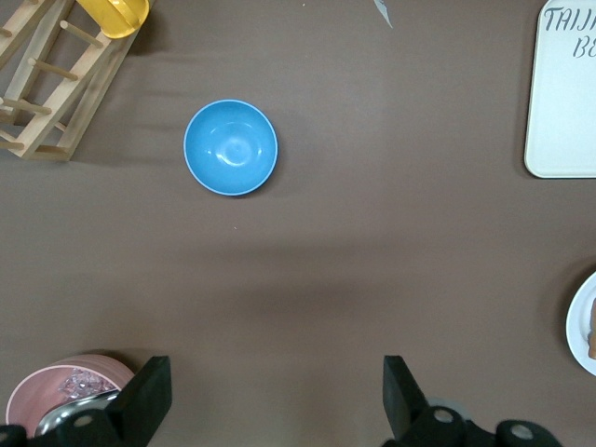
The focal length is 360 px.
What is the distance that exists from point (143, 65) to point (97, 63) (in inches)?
2.69

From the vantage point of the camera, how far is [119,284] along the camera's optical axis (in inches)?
23.66

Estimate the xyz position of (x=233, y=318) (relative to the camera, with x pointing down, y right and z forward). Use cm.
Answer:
(15.4, -11.5, 61.0)

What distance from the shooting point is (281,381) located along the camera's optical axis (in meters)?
0.628

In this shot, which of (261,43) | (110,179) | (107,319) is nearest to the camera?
(261,43)

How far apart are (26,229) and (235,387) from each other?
1.437 ft

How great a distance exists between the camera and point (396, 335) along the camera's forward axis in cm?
61.2

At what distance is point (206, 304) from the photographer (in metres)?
0.606

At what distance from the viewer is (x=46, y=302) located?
0.607 metres

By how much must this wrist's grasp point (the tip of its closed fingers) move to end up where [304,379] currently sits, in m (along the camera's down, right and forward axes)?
(0.202, 0.015, 0.463)

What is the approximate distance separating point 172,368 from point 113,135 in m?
0.401

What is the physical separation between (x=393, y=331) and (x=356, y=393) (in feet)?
0.427

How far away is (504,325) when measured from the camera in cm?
60.9

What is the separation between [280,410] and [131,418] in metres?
0.584

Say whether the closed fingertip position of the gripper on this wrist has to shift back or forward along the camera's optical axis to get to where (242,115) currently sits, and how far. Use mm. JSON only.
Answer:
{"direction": "forward", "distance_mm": 361}

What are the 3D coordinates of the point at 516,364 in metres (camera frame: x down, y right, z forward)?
(0.237, 0.374, 0.620)

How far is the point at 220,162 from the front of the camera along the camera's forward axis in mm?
548

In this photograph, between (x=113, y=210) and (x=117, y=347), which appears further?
(x=117, y=347)

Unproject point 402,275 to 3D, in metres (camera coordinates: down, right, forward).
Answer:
(0.078, 0.168, 0.595)

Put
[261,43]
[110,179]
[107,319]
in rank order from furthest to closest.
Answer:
[107,319] → [110,179] → [261,43]

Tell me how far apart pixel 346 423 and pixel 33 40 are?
78.8cm

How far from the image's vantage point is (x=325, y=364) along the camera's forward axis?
622 mm

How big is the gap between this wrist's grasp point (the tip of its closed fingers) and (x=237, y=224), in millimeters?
434

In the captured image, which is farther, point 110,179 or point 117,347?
point 117,347

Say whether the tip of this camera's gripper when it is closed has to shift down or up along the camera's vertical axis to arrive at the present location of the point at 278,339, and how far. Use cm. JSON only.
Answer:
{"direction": "down", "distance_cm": 12.8}

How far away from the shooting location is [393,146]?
561 mm
